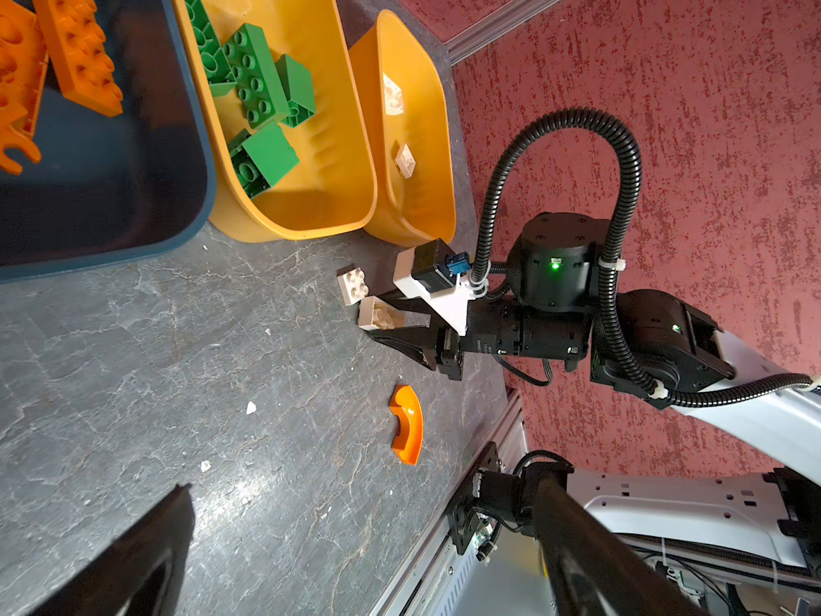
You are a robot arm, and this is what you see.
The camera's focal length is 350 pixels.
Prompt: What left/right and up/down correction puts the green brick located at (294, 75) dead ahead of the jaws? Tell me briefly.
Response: 61 millimeters to the left and 120 millimeters up.

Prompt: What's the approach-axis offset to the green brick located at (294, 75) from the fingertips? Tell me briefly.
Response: 295 millimeters or so.

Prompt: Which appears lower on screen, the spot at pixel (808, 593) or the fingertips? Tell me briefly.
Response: In the camera image, the spot at pixel (808, 593) appears lower than the fingertips.

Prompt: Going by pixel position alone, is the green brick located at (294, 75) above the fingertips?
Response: Yes.

